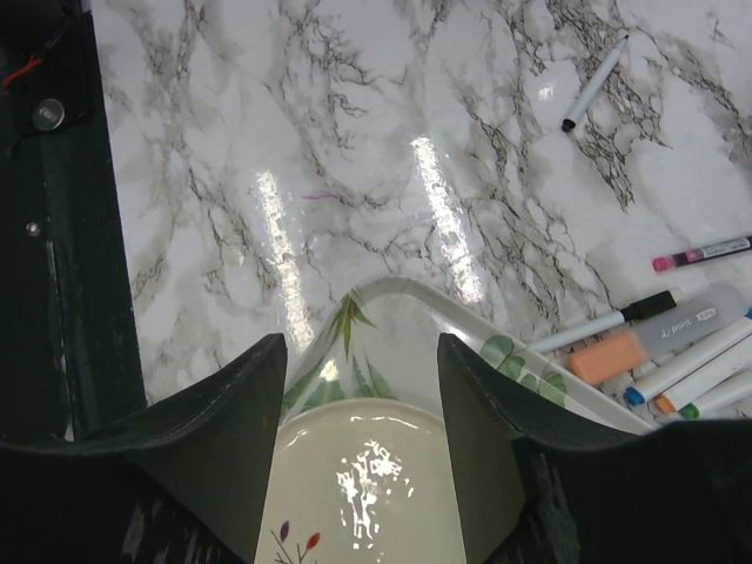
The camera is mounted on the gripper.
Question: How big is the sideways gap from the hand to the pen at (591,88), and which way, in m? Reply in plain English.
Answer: Seen from the wrist camera, the pen at (591,88) is offset from the fingertips by 0.165 m to the right.

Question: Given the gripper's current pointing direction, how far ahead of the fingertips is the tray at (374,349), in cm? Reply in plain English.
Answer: To be level with the tray at (374,349), the gripper must still advance 9.4 cm.

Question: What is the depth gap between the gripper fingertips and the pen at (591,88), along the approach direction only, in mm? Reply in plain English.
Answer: The axial distance from the jaws to the pen at (591,88) is 247 mm.

